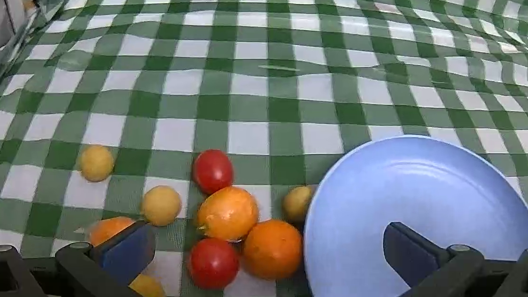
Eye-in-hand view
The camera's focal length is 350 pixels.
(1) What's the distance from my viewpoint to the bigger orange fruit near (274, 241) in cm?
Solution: In camera coordinates, the bigger orange fruit near (274, 241) has a depth of 20.7 centimetres.
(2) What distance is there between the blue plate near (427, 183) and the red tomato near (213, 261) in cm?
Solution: The blue plate near (427, 183) and the red tomato near (213, 261) are 18.2 centimetres apart.
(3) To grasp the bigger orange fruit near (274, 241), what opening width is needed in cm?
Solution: The real width of the bigger orange fruit near (274, 241) is roughly 3.6 centimetres.
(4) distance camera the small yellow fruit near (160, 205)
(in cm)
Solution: The distance from the camera to the small yellow fruit near (160, 205) comes out to 22.4 centimetres.
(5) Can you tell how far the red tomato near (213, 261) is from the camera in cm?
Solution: The camera is separated from the red tomato near (213, 261) by 19.8 centimetres.
